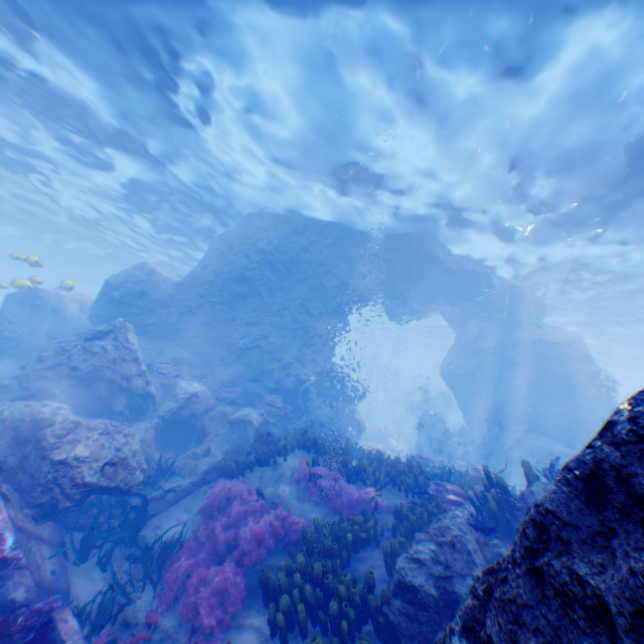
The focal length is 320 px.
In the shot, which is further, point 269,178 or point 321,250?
point 321,250

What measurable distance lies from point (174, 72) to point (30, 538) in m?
12.4

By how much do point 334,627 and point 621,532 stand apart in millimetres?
5126

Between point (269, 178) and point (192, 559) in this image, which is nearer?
point (192, 559)

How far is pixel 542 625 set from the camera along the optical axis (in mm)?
1507

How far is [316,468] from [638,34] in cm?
1274

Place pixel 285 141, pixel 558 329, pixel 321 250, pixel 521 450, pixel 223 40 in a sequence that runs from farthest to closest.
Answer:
pixel 558 329 > pixel 521 450 > pixel 321 250 > pixel 285 141 > pixel 223 40

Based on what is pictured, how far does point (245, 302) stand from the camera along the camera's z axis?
17.0m

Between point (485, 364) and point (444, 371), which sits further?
point (444, 371)

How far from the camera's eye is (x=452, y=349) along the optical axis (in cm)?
2542

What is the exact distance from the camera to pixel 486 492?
270 inches

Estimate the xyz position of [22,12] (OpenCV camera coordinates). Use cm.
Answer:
(-822, -850, 884)

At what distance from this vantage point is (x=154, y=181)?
16656 millimetres

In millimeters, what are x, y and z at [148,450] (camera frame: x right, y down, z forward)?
(-5370, 3969, 9961)

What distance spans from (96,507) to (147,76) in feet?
41.3

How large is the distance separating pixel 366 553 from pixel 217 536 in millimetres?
3402

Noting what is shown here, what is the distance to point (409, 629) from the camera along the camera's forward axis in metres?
4.41

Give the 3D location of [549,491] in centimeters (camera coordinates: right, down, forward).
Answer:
(141, 105, 199)

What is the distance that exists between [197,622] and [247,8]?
12957 millimetres

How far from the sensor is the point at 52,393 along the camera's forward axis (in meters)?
9.56

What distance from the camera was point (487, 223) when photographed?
49.7 ft

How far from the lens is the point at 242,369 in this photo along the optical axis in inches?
636

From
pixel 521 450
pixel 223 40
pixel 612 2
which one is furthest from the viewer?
pixel 521 450
